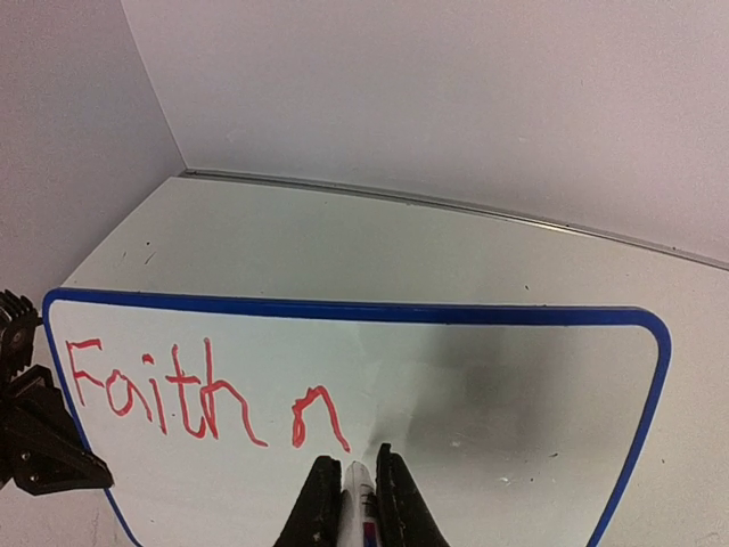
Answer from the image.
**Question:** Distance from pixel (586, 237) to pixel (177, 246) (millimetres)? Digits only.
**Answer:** 541

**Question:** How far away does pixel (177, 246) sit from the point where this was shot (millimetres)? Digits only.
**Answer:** 525

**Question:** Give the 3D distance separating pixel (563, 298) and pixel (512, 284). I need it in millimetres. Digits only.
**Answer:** 56

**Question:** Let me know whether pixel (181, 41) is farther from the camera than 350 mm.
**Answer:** Yes.

